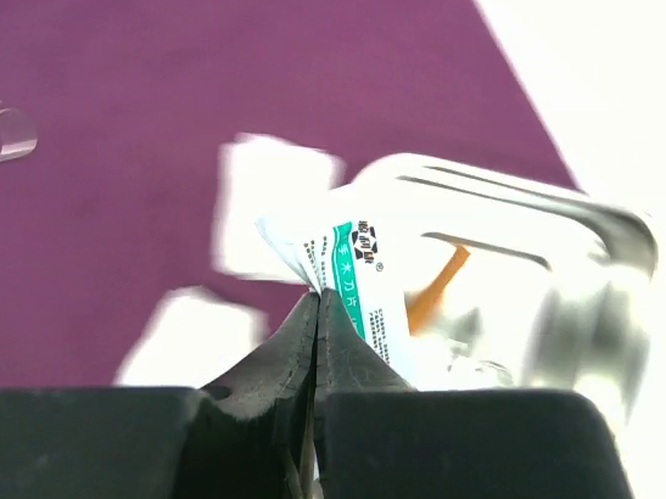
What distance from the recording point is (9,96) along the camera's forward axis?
0.252 metres

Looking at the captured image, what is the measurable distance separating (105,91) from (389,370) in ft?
0.777

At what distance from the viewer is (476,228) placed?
262 mm

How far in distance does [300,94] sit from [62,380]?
0.661 ft

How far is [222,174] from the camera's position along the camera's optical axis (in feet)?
0.849

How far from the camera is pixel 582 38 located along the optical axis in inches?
10.34

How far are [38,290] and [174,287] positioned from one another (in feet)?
0.240

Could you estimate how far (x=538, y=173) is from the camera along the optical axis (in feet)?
0.874

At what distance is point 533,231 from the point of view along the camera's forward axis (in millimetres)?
264

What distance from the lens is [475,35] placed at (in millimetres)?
260

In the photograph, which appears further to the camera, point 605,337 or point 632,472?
point 632,472

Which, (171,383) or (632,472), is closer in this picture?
(171,383)

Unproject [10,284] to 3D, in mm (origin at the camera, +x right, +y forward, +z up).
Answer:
(-173, 258, -19)

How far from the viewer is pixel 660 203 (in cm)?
27.1

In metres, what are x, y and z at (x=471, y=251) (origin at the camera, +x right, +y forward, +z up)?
(0.076, 0.264, -0.001)

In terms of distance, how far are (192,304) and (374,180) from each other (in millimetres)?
116

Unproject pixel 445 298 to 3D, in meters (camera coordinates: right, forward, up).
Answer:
(0.062, 0.265, -0.027)

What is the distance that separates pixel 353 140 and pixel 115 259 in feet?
0.472

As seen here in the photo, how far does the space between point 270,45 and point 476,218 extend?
145 millimetres

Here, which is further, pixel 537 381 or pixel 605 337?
pixel 537 381

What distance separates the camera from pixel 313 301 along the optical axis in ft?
0.441
